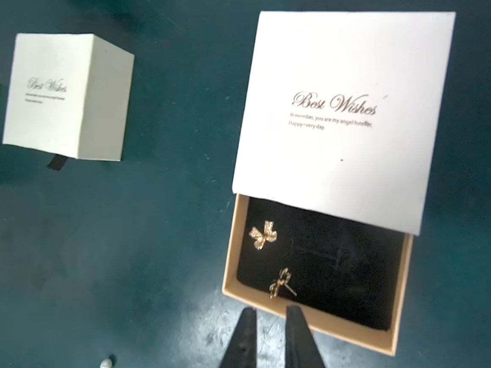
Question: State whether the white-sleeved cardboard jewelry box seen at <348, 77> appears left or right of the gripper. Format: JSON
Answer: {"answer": "right"}

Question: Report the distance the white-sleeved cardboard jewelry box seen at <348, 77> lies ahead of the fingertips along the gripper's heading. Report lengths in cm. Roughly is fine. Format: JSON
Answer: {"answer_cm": 8}

